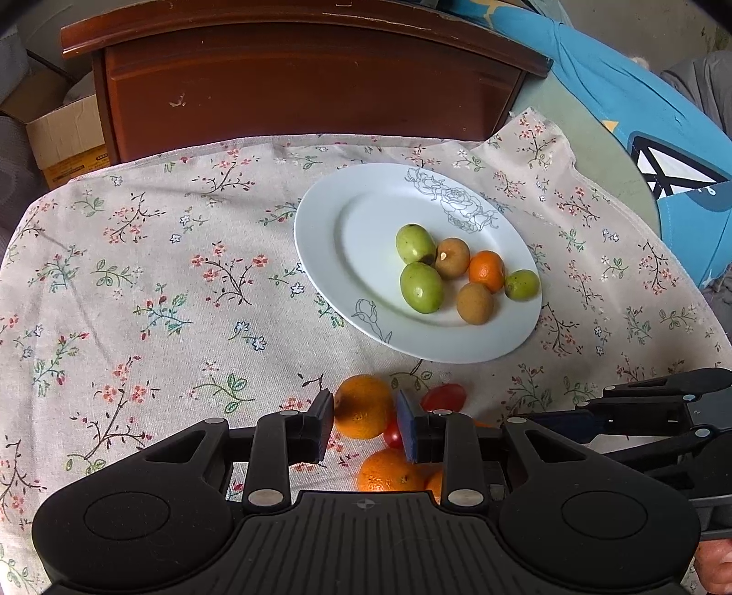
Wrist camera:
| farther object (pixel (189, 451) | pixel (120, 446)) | Pixel (120, 446) |
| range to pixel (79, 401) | 5.7 inches |
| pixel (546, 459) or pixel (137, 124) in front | Pixel (546, 459) |
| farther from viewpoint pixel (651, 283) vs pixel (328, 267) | Pixel (651, 283) |
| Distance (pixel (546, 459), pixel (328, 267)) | 6.9 inches |
